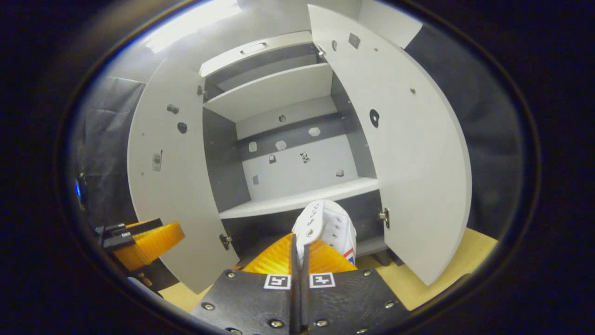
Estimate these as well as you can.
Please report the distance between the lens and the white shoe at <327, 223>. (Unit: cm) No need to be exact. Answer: The camera is 14 centimeters from the white shoe at <327, 223>.
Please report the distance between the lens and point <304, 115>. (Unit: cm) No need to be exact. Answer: The camera is 65 centimeters from point <304, 115>.
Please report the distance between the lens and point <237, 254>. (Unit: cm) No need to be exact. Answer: The camera is 40 centimeters from point <237, 254>.
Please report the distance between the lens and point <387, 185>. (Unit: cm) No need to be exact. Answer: The camera is 28 centimeters from point <387, 185>.
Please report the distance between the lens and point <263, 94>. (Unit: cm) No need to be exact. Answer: The camera is 50 centimeters from point <263, 94>.
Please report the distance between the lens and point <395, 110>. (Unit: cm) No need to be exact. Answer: The camera is 17 centimeters from point <395, 110>.
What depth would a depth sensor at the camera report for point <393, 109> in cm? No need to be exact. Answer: The camera is 18 centimeters from point <393, 109>.
